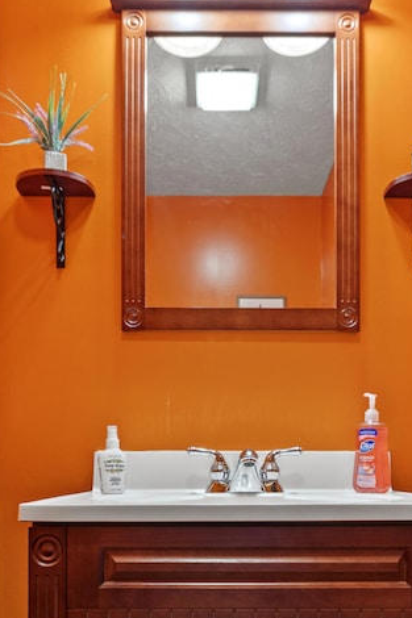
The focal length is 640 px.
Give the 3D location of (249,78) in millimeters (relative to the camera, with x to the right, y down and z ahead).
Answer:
(104, -514, 1584)

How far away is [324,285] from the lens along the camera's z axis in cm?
150

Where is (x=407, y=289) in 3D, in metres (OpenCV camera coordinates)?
(0.47, -0.04, 1.50)

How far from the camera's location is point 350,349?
4.84ft

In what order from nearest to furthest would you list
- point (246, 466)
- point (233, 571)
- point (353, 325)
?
point (233, 571), point (246, 466), point (353, 325)

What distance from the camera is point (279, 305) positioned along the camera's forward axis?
1.49m

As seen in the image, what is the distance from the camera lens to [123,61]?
5.30 feet

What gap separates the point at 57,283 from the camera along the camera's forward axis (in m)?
1.54

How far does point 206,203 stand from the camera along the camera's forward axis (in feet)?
5.04

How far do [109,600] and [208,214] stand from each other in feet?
2.97

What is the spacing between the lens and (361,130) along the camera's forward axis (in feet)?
5.16

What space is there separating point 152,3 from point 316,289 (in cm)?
75

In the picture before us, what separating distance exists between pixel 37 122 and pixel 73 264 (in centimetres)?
30

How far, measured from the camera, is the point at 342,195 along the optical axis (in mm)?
1538

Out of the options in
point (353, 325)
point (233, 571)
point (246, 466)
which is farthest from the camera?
point (353, 325)

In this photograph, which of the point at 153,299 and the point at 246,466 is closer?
the point at 246,466

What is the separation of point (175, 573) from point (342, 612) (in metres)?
0.26

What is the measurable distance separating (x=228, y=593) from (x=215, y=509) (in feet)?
0.43

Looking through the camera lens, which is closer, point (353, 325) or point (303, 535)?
point (303, 535)

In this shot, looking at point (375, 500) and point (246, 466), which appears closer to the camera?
point (375, 500)

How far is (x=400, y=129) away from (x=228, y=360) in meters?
0.68

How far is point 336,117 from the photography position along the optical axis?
1568mm

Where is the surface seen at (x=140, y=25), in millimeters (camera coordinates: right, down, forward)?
(-146, -632, 1620)
